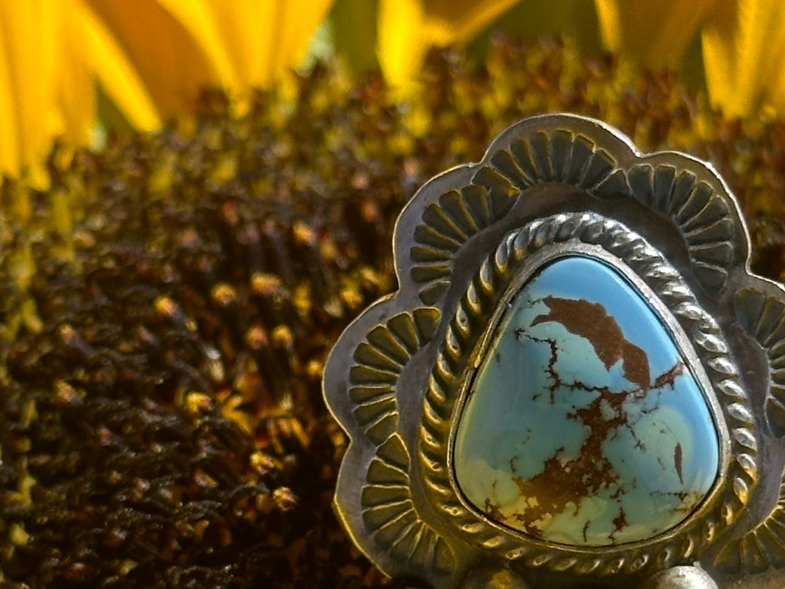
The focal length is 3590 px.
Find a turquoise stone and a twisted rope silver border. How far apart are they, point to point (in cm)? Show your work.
Turquoise stone: pixel (585, 415), depth ~ 18.1 cm
Twisted rope silver border: pixel (468, 358), depth ~ 18.6 cm
Offset across the image ~ 0.7 cm
Depth offset = 18.6 - 18.1 = 0.5 cm
Distance = sqrt(offset across the image**2 + depth offset**2) = sqrt(0.7**2 + 0.5**2) = 0.9 cm
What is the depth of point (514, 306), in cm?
18.3
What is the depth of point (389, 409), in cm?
18.8
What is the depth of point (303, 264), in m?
0.209
